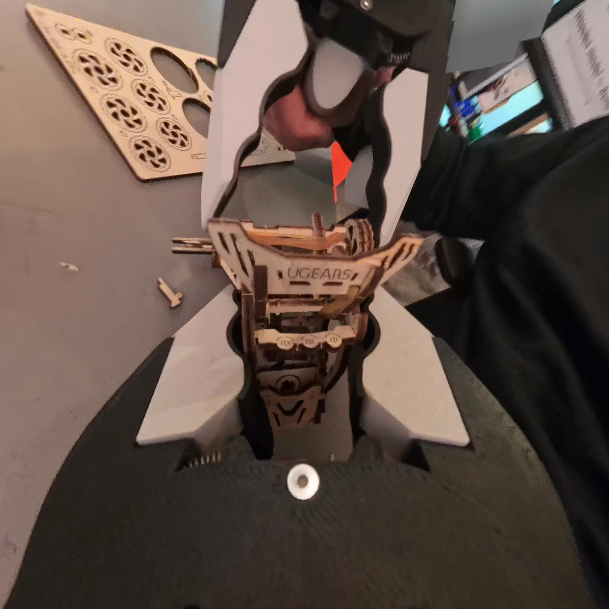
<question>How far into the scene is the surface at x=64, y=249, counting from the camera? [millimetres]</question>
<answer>I'd say 113 mm.</answer>
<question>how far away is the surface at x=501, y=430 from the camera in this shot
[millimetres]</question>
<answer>About 62 mm from the camera.</answer>
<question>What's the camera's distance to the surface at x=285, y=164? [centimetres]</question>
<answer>I'd estimate 25.1 cm.</answer>
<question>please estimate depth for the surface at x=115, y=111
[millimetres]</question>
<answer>Around 141 mm.</answer>
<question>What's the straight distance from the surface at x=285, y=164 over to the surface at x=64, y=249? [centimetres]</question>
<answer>Roughly 19.8 cm in a straight line.</answer>
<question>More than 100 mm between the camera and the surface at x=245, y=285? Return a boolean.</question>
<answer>False</answer>
